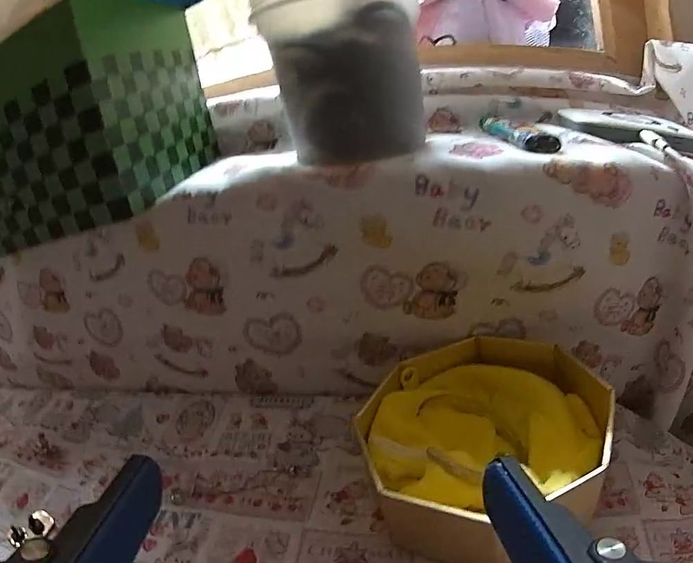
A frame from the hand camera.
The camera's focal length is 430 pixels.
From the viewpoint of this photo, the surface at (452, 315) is 230 mm away.
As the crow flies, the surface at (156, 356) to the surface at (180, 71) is 200 mm.
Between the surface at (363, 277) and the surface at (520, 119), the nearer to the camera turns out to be the surface at (363, 277).
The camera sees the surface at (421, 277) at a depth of 220 mm.
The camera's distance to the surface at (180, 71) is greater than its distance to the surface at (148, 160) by 34 mm.
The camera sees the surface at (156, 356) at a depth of 275 mm.
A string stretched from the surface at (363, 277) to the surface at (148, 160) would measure 138 mm.
